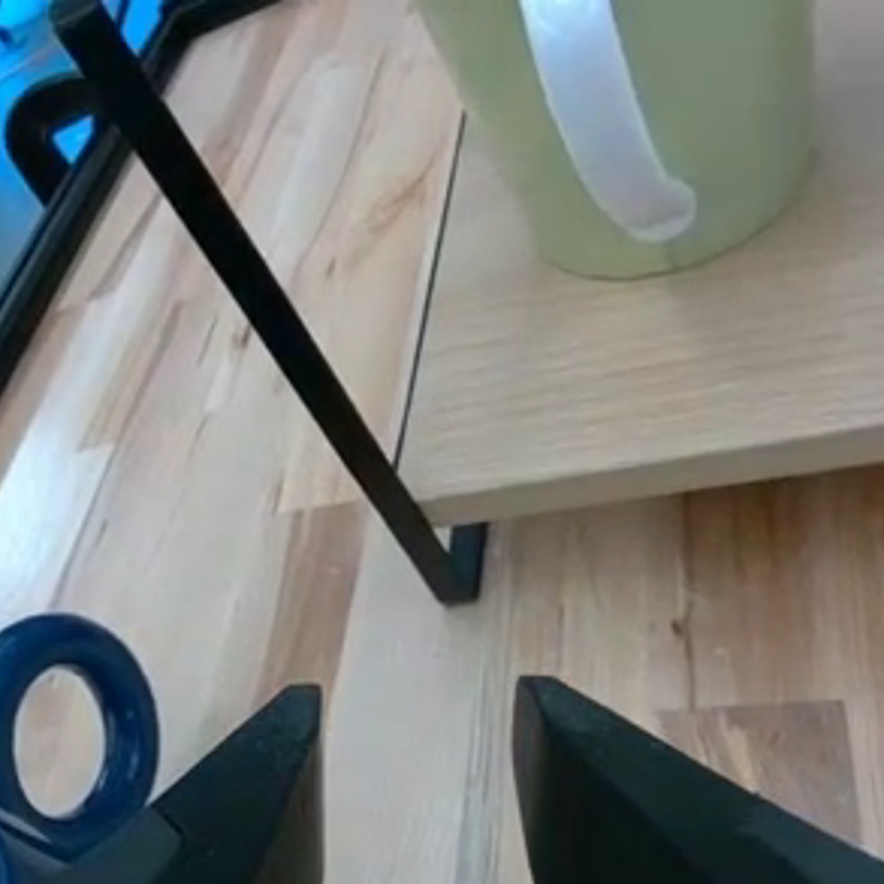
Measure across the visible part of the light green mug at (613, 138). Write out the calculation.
True size ≈ 8.0 cm
Opposite edges: (487, 138), (810, 138)
Size in the image = 810 − 487 = 323 px
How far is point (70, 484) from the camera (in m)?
0.41
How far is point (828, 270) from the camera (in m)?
0.24
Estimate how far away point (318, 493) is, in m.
0.34
